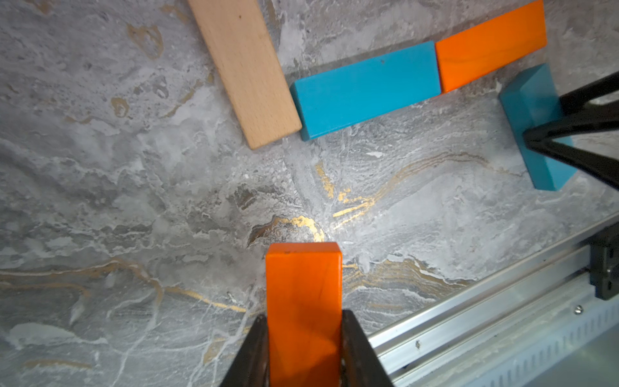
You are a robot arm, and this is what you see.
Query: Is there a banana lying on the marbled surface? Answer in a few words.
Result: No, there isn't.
Query: The blue block seen at (365, 88) and the point at (377, 309): which one is nearer to the camera? Return JSON.
Result: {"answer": "blue block seen at (365, 88)"}
Query: Need depth of the tan block seen at (247, 67) from the camera. Use mm. Return JSON.
Result: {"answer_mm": 107}
Query: Distance between the tan block seen at (247, 67) and the blue block seen at (365, 88) please
Use mm. Return JSON.
Result: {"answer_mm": 67}
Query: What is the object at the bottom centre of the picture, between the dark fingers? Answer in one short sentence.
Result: It is an orange block.
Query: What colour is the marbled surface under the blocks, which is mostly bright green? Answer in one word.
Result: Grey
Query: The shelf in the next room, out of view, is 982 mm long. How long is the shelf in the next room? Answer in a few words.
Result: 982 mm
